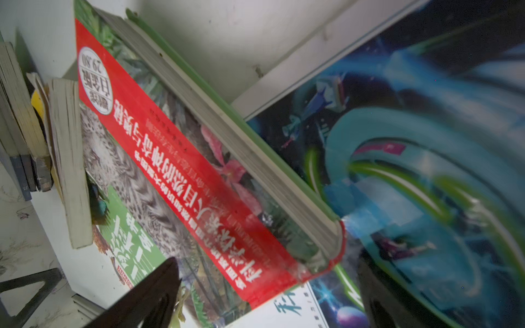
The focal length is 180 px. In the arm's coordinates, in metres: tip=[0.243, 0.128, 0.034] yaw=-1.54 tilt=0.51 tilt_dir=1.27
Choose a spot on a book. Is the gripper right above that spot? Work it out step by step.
Book: pixel (243, 247)
Spot straight below the gripper: (265, 268)
Error right in the picture ≈ -0.012 m
Error up in the picture ≈ 0.009 m
Picture right, in the arm's axes = (cos(yaw), sin(yaw)) = (cos(-1.54), sin(-1.54)) = (0.031, -1.000)
Picture up, in the arm's axes = (-sin(yaw), cos(yaw)) = (1.000, 0.031)
Move = error right × picture right + error up × picture up = -0.012 × (0.031, -1.000) + 0.009 × (1.000, 0.031) = (0.009, 0.012) m
Goal = tip + move = (0.243, 0.128) + (0.009, 0.012) = (0.252, 0.140) m
Distance to move = √(0.009² + 0.012²) = 0.015 m
Lined up (within 0.02 m)? 0.015 < 0.02, so yes
